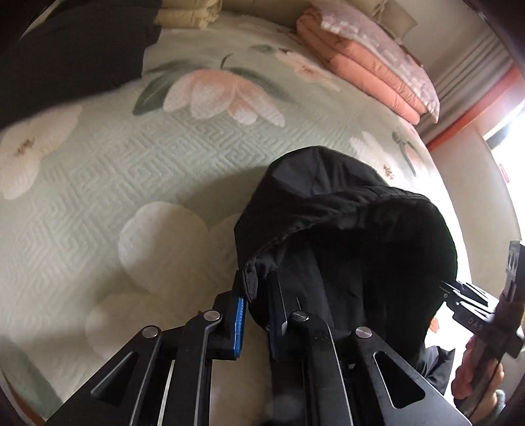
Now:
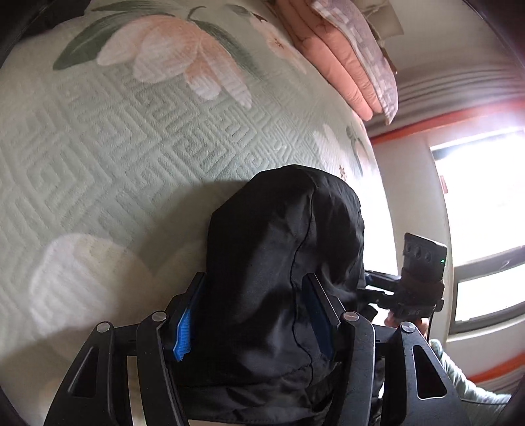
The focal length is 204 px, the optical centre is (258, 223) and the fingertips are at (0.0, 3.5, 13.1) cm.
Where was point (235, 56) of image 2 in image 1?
[266, 90]
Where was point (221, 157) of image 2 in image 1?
[261, 160]
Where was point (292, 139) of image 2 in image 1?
[327, 145]
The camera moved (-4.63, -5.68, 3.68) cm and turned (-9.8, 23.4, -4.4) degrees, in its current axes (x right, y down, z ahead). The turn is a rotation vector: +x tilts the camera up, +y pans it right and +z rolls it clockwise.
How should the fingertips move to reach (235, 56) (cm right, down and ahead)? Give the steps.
Same point in image 1: (266, 90)
Lens distortion: too large to triangulate
Estimated depth ≈ 19.8 cm
Right of the camera ≈ -3.0 cm
Down from the camera ≈ -21.8 cm
Offset = (right, down, depth) - fingertips = (-3.0, -21.8, 19.8) - (0.0, 3.5, 13.1) = (-3.0, -25.3, 6.7) cm
Would the fingertips close on that exact spot? no
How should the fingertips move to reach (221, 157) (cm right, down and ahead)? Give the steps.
Same point in image 1: (261, 160)
Lens distortion: small
Corrected for the turn = (261, 160) rotated by (9.8, -23.4, 4.4) degrees = (177, 109)
Parallax in y = 109 - 157 = -48 px
Pixels from centre = 109 - 223 = -114 px
Depth = (focal length · move down - pixels from centre · move ahead) / parallax = (204 · (-5.68) - (-114) · 3.68) / (-48) = (-1158.72 - (-419.52)) / (-48) = -739.2 / (-48) = 15.4 cm
Right of the camera ≈ -2.9 cm
Down from the camera ≈ -5.2 cm
Offset = (right, down, depth) - fingertips = (-2.9, -5.2, 15.4) - (0.0, 3.5, 13.1) = (-2.9, -8.7, 2.3) cm
Would the fingertips close on that exact spot? no
